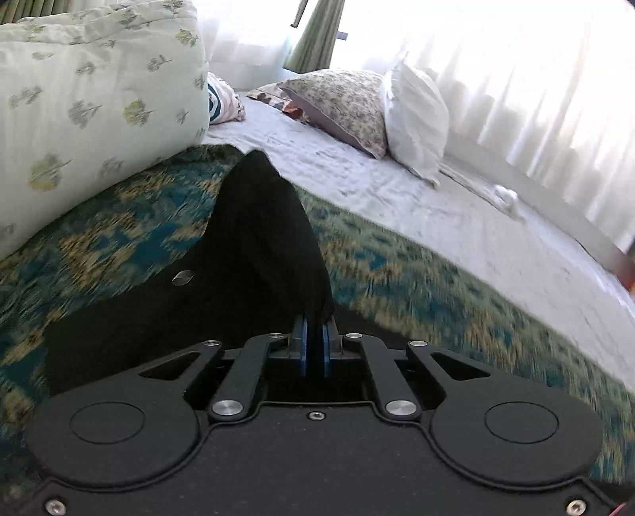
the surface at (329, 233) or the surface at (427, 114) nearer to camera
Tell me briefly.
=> Should be the surface at (329, 233).
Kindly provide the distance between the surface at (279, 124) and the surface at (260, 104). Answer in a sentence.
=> The distance is about 31.3 centimetres.
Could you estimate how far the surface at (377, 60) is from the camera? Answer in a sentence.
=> The depth is 129.4 centimetres.
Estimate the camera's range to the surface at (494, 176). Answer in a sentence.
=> I'd estimate 125.9 centimetres.
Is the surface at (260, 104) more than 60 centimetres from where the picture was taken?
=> yes
